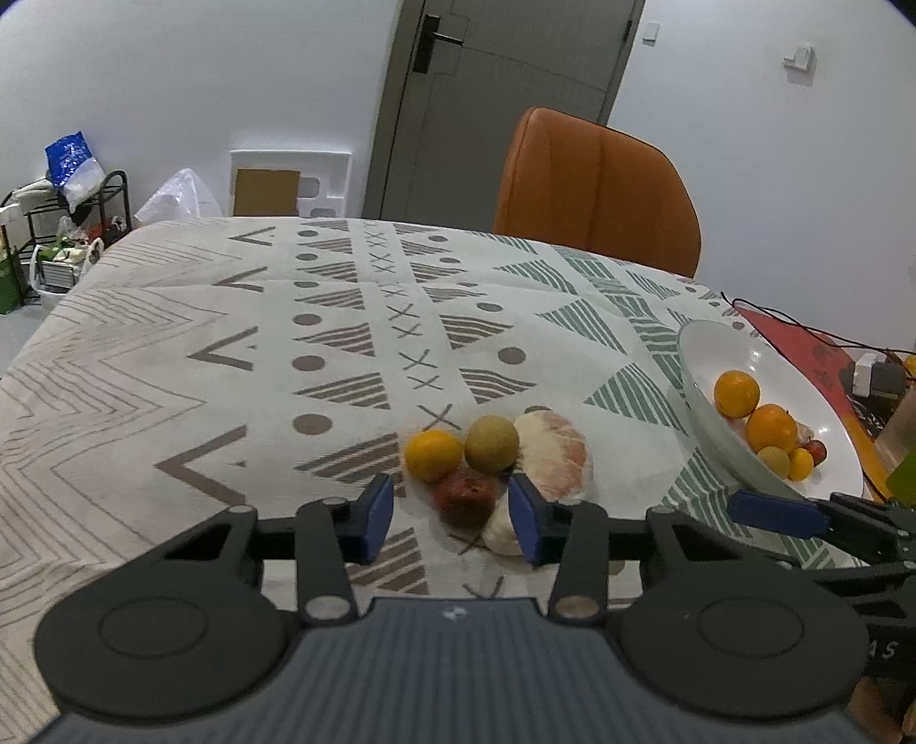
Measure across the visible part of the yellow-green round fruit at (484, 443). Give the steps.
Actual span ≈ 2.6 cm
Edge pixels: (465, 442), (518, 446)
Span in pixels = sqrt((518 - 465)^2 + (446 - 442)^2) = 53 px
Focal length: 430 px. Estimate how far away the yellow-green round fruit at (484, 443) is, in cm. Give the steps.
Depth = focal length * actual span / span in pixels = 430 * 2.6 / 53 = 21.1 cm
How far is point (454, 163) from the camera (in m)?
1.469
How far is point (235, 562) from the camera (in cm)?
6.9
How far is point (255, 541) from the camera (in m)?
0.083
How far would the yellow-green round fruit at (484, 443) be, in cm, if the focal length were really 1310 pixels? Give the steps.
Depth = focal length * actual span / span in pixels = 1310 * 2.6 / 53 = 64.3 cm
